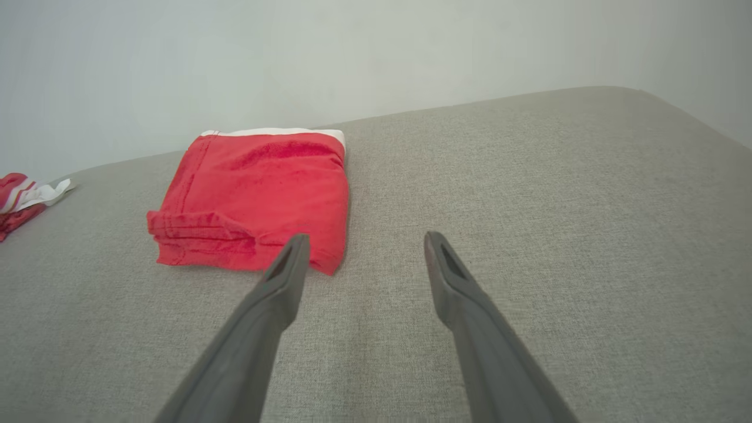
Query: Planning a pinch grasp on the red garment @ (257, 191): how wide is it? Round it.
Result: 6 inches or so.
